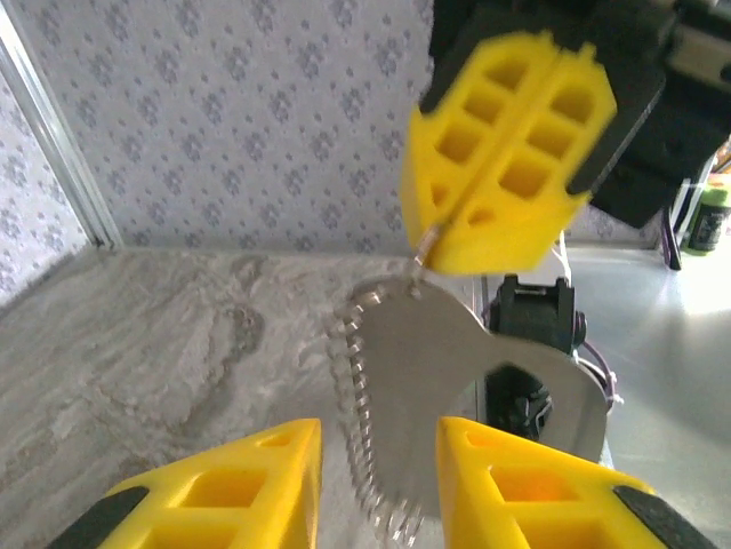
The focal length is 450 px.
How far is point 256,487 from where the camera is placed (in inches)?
2.80

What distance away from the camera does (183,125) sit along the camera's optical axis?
746 millimetres

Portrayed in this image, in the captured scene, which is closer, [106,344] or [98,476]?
[98,476]

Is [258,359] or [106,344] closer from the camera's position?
[258,359]

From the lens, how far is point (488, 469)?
0.225ft

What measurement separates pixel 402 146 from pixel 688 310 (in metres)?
0.465

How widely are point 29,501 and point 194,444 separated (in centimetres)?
16.1

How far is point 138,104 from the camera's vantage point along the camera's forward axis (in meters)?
0.736

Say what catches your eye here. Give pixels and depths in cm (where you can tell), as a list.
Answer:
- keyring [363, 403]
- key [439, 366]: 12.7 cm

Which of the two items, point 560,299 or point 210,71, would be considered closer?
point 560,299

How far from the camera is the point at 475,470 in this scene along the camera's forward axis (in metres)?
0.068

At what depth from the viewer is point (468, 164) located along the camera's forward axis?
113 millimetres

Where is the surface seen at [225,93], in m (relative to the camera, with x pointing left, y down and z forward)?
(0.229, -0.286, 0.702)

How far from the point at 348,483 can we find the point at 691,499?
1.033 feet

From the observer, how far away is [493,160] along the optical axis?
11.2 centimetres

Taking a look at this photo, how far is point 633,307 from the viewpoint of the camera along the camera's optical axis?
61.0 centimetres

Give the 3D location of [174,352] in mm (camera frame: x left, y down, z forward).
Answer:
(263, 103, 596)

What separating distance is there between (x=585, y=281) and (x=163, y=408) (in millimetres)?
596
